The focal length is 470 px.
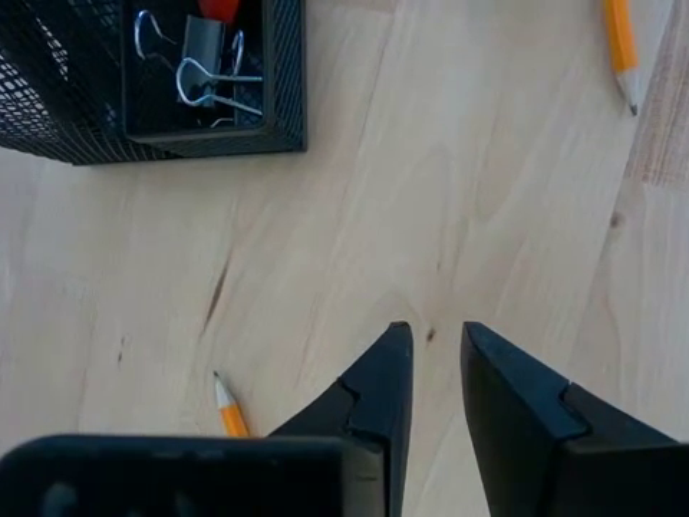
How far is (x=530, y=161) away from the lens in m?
0.164

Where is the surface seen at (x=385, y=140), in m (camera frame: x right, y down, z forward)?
(0.016, -0.045, 0.178)

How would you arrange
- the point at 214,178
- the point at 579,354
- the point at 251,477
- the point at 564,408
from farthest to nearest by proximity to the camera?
the point at 214,178, the point at 579,354, the point at 564,408, the point at 251,477

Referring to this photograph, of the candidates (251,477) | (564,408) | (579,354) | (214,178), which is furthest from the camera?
(214,178)

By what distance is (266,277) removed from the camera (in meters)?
0.191

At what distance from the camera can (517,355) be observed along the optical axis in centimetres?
8.3

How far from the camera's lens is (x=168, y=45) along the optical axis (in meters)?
0.170

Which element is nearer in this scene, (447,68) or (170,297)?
(447,68)

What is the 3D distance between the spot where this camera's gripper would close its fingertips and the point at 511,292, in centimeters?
7.2

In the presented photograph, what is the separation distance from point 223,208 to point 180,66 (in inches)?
2.22

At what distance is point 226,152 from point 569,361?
0.494 ft

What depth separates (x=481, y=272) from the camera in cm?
16.9

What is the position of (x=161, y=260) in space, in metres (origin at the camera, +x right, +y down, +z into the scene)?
(-0.077, 0.001, 0.203)

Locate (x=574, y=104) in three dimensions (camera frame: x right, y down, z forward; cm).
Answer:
(8.3, -5.5, 16.0)

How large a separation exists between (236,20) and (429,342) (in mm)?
140

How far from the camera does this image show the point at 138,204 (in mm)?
206

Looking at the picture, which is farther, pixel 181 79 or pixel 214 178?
pixel 214 178

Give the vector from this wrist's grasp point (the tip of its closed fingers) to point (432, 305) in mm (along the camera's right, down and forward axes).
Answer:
(15, -3, 65)

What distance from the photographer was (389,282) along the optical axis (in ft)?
0.583

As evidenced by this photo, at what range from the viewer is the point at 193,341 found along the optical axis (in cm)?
20.0

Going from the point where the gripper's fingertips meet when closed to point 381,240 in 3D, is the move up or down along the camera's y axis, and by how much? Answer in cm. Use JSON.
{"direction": "up", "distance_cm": 2.7}

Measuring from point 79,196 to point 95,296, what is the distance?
0.148 ft

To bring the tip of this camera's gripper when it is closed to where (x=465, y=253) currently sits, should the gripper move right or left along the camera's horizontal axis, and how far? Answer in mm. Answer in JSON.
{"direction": "right", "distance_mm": 27}

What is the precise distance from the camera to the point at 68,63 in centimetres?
15.8

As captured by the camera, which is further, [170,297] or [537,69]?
[170,297]
